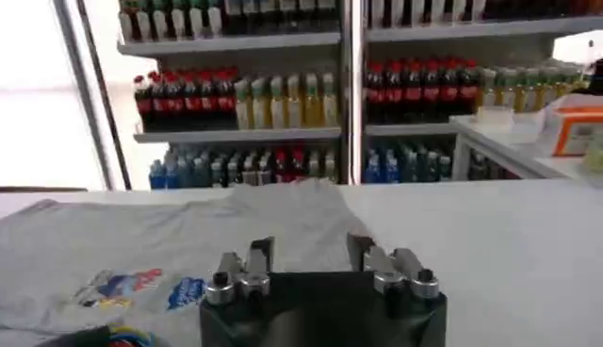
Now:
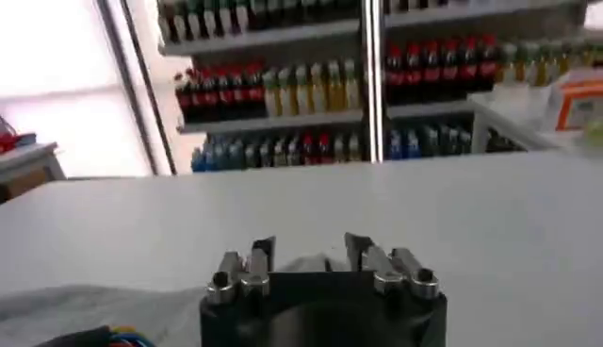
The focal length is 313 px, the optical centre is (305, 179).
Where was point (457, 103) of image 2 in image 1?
[437, 125]
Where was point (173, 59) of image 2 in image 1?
[135, 59]
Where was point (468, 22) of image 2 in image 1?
[447, 45]
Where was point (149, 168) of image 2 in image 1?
[101, 180]
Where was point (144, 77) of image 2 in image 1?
[98, 77]
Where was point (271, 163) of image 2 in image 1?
[240, 179]
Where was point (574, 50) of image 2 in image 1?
[549, 79]
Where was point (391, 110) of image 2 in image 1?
[370, 129]
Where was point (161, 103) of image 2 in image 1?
[120, 108]
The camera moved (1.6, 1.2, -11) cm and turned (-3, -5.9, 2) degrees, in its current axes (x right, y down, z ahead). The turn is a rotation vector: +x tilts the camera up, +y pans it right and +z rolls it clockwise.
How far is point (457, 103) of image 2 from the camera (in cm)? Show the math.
In image 1: (437, 125)
Lens distortion: small
With the camera's turn undone = (437, 125) rotated by (3, 5.9, -2) degrees = (476, 99)
Disparity in x = 476 - 457 = 19 px
Pixels from centre = 476 - 305 = 171 px
Depth = (focal length × move right - pixels from centre × move ahead) / disparity = (313 × 1.6 - 171 × (-11)) / 19 = (500.8 - (-1881)) / 19 = 2381.8 / 19 = 125.4 cm
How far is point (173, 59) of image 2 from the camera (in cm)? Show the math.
In image 1: (135, 59)
Lens distortion: small
With the camera's turn undone = (135, 59) rotated by (3, 5.9, -2) degrees = (168, 52)
Disparity in y = 52 - 59 = -7 px, too small to triangulate
Depth ≈ 201.4 cm
